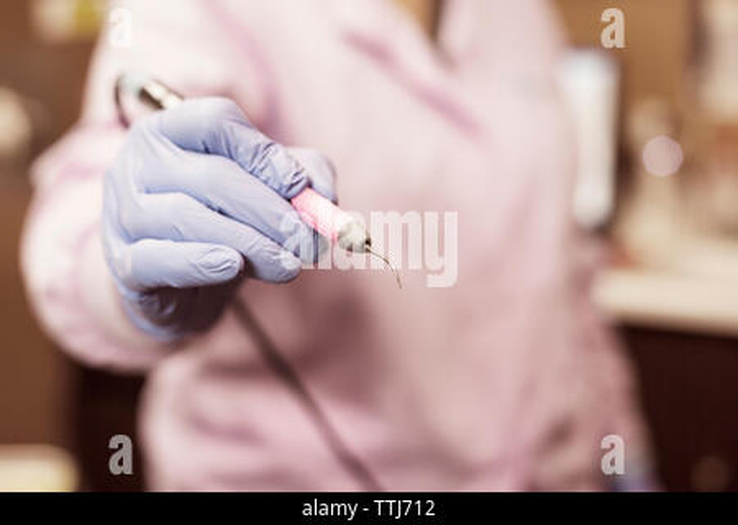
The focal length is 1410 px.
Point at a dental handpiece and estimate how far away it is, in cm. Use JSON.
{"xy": [302, 202], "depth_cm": 59.1}
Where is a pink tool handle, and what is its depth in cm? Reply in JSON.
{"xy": [320, 214], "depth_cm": 57.8}
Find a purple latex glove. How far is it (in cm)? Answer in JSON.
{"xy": [204, 214], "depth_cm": 60.9}
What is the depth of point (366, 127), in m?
0.856
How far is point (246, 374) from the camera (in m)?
0.862
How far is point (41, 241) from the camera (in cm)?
76.2
